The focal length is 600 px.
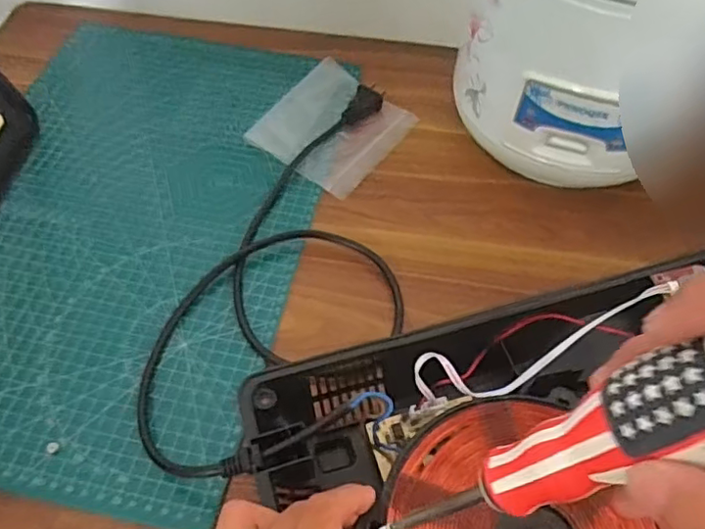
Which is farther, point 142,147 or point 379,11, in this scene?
point 379,11

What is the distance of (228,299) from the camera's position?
43.4cm

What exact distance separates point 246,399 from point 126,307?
14.0cm

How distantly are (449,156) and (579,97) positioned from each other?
12.6 cm

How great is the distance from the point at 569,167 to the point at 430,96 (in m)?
0.164

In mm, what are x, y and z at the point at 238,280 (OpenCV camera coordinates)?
(-84, 12, 443)

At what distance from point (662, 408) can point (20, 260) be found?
440 millimetres

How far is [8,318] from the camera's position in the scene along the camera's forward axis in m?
0.418

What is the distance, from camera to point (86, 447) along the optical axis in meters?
0.369

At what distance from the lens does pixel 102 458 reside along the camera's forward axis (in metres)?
0.365

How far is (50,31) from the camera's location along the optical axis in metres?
0.604

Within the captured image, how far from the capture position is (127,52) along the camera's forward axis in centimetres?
58.9

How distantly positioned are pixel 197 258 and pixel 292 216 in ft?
0.270

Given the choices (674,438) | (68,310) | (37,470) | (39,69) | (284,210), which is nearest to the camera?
(674,438)

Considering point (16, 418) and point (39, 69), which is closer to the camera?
point (16, 418)

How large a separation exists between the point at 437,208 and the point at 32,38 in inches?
17.24

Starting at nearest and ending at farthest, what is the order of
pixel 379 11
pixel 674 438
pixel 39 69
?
pixel 674 438
pixel 39 69
pixel 379 11

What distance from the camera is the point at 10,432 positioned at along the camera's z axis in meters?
0.373

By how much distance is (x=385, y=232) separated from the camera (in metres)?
0.477

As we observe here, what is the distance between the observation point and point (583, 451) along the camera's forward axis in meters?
0.188

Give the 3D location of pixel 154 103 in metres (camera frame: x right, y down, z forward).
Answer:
(-0.183, -0.149, 0.552)

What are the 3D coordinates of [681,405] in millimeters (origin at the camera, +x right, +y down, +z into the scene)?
(88, 38, 161)

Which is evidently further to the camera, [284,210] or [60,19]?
[60,19]
